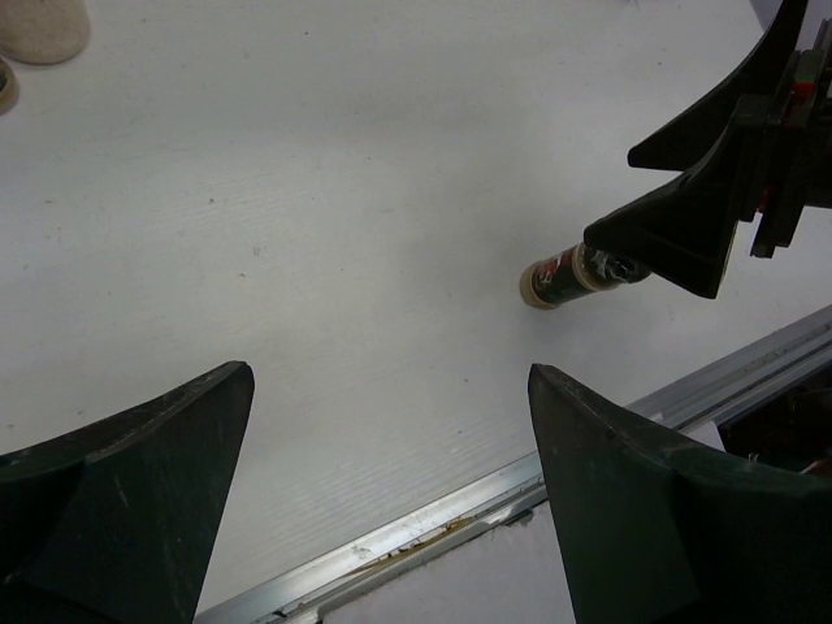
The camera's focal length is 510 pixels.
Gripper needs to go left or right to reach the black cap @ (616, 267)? right
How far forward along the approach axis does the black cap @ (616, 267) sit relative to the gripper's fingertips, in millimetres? 144
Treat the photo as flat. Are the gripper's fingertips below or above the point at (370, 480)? above
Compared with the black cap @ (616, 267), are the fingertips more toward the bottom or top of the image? bottom
